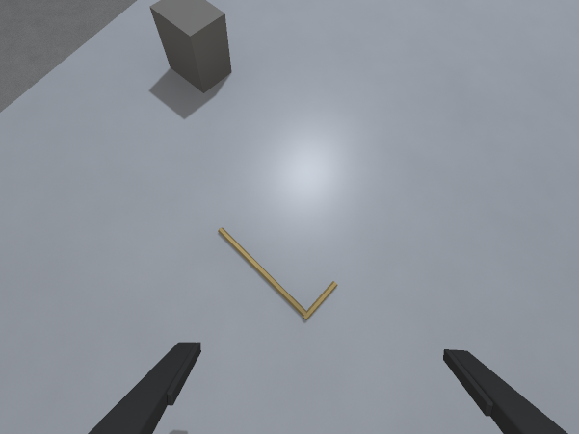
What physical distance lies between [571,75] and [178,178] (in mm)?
358

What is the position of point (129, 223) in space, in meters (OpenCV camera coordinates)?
(-0.100, 0.004, 0.190)

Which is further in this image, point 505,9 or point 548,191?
point 505,9

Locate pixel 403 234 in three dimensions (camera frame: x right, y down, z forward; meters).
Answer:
(0.077, 0.012, 0.203)

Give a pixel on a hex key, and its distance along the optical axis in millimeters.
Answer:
(276, 284), 180 millimeters

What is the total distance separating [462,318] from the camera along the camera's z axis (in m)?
0.19

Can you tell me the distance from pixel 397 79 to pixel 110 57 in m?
0.23

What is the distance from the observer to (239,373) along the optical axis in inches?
6.48

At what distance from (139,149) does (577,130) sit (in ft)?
1.15

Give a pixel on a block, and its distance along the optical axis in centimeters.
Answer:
(194, 38), 19.0 centimeters

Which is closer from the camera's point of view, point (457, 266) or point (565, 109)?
point (457, 266)

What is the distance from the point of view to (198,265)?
184mm

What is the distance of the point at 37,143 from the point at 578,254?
1.241ft

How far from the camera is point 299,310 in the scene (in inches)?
6.94

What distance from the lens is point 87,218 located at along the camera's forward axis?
18.8cm

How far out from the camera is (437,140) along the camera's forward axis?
23.4cm

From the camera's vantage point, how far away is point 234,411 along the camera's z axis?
15.8cm

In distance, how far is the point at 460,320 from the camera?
18.5 cm

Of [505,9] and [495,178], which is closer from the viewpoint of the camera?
[495,178]
